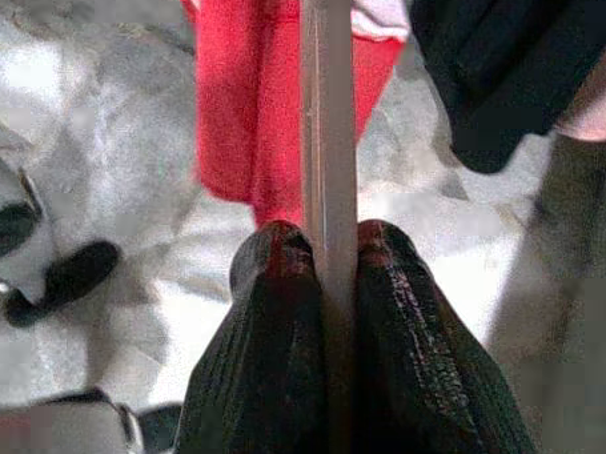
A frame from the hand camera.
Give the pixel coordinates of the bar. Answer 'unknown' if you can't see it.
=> (x=329, y=83)
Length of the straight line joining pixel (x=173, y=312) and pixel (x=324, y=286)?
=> roughly 31.5 in
